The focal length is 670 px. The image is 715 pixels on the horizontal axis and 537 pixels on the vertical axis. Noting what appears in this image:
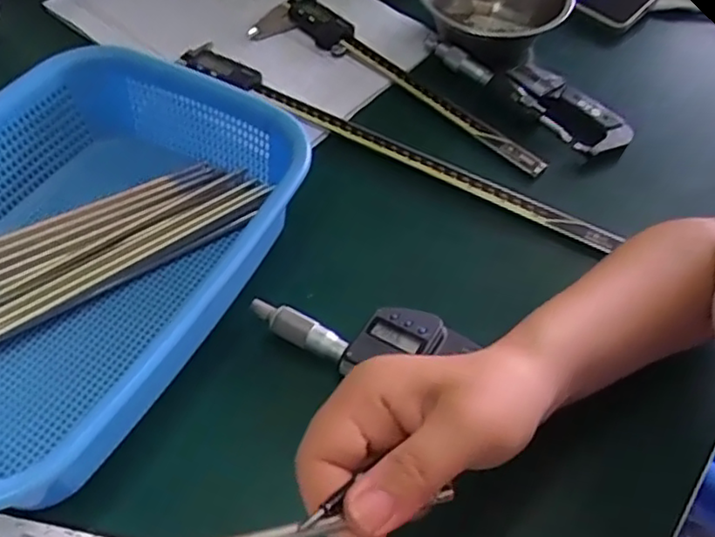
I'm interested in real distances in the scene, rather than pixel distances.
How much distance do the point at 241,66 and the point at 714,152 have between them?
1.211 feet

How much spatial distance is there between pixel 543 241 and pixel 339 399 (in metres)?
0.270

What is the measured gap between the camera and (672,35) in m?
0.579

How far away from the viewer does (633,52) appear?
0.575m

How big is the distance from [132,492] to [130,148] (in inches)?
9.69

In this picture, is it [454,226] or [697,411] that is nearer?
[697,411]

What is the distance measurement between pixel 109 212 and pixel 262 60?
0.204 metres

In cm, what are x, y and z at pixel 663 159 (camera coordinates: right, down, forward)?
(22.9, -8.2, 50.4)

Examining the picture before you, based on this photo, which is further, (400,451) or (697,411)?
(697,411)

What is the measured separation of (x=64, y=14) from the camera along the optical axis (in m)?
0.584

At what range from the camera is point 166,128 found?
48.0 centimetres

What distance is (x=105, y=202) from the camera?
0.442 metres

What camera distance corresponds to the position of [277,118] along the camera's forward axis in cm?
42.3

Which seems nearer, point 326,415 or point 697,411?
point 326,415

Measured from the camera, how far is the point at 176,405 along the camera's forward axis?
41.3 cm

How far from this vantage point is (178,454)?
0.415 meters

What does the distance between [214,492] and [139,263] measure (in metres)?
0.152

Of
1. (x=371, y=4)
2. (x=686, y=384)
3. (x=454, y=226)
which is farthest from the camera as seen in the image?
(x=371, y=4)

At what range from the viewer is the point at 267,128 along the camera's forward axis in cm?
43.2

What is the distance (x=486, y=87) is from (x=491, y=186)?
9.8cm

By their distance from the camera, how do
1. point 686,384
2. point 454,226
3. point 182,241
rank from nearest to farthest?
point 686,384 < point 182,241 < point 454,226

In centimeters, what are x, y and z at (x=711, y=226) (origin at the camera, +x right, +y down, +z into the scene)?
(19.8, -2.4, 37.7)

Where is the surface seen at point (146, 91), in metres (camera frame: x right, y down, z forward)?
(-0.146, -0.122, 0.466)
